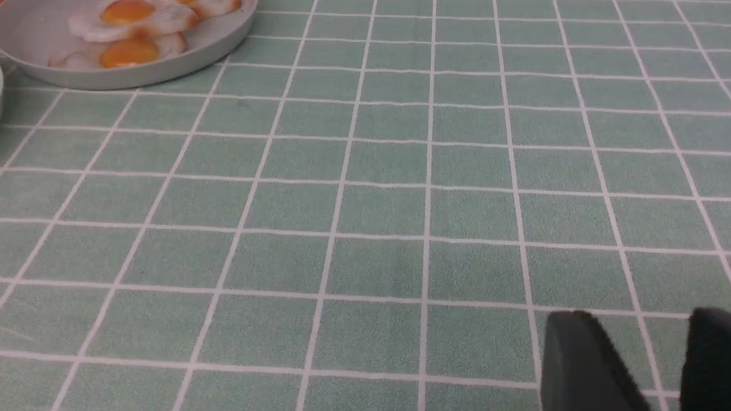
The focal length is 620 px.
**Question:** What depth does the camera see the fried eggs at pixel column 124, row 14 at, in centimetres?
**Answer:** Roughly 46 cm

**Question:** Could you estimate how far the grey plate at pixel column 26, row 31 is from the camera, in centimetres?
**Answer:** Roughly 46 cm

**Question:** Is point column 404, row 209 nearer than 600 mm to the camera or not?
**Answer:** Yes

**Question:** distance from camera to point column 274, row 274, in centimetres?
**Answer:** Roughly 30 cm

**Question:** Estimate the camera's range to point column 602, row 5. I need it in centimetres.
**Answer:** Roughly 49 cm

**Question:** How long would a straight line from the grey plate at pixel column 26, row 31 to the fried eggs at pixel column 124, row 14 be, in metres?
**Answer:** Roughly 0.07 m

